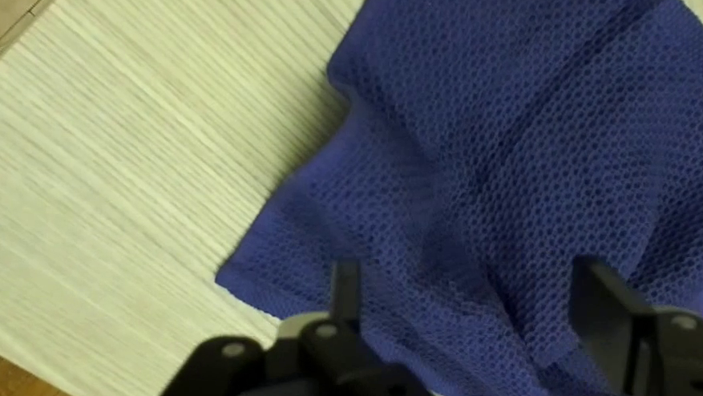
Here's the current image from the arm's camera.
[request] The point at (478,103) from the point at (31,394), distance?
[A] 109.1 centimetres
[B] 64.5 centimetres
[C] 38.2 centimetres
[D] 22.6 centimetres
[reply] [A]
[request] From where this photo was taken, how far away is the point at (474,258)?
[A] 17.4 centimetres
[B] 32.8 centimetres
[reply] [B]
[request] Can you see whether the point at (478,103) or the point at (38,110) is farther from the camera?
[A] the point at (38,110)
[B] the point at (478,103)
[reply] [B]
[request] How far back from the lens is the point at (45,46)?
[A] 26.6 centimetres
[B] 13.1 centimetres
[C] 54.0 centimetres
[D] 109.6 centimetres
[reply] [A]
[request] Depth check: is the point at (622,131) in front of the point at (31,394) from the camera's point of view?
[A] No
[B] Yes
[reply] [B]
